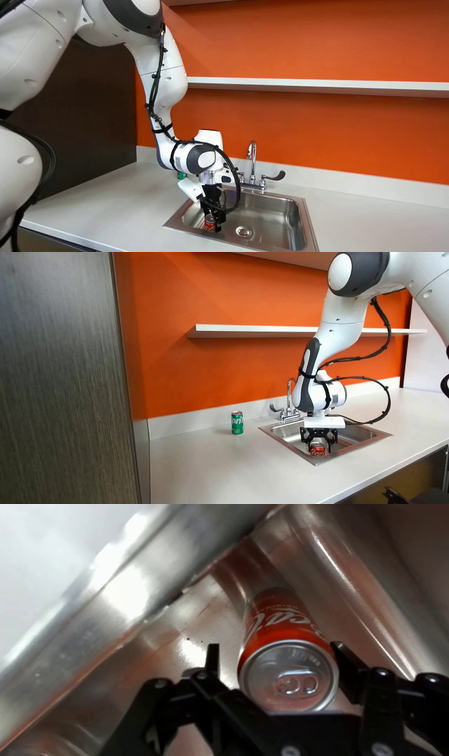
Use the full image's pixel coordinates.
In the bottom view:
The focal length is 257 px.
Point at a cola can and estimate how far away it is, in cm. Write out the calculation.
Location: (281, 626)
Edge pixels: (241, 649), (331, 649)
Size in pixels = 331 - 241 = 90 px
True size ≈ 4.9 cm
Depth = focal length · true size / size in pixels = 257 · 4.9 / 90 = 14.0 cm
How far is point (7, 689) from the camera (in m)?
0.140
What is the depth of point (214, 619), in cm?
23.5
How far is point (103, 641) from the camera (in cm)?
12.7
